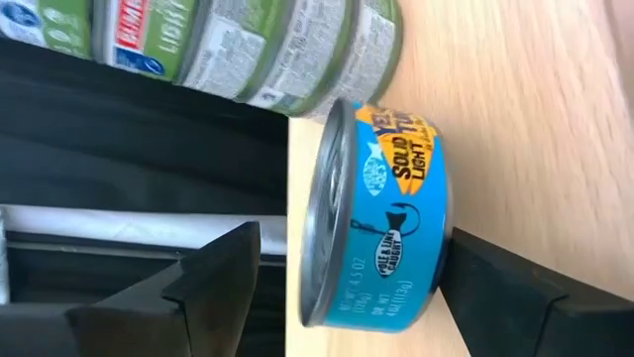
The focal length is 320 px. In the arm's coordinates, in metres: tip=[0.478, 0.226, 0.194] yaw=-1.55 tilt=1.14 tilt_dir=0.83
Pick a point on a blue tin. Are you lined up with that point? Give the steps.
Blue tin: at (381, 212)
Spot straight below the gripper: (349, 237)
Error right in the picture ≈ 0.023 m
Error up in the picture ≈ 0.003 m
Picture right, in the arm's axes = (cos(yaw), sin(yaw)) = (cos(-1.55), sin(-1.55)) = (0.021, -1.000)
Picture up, in the arm's axes = (-sin(yaw), cos(yaw)) = (1.000, 0.021)
Move = error right × picture right + error up × picture up = 0.023 × (0.021, -1.000) + 0.003 × (1.000, 0.021) = (0.003, -0.023) m
New position = tip + move = (0.478, 0.226) + (0.003, -0.023) = (0.481, 0.203) m
Distance to move = √(0.003² + (-0.023)²) = 0.023 m
Lined up (within 0.02 m)? 0.023 ≥ 0.02, so no
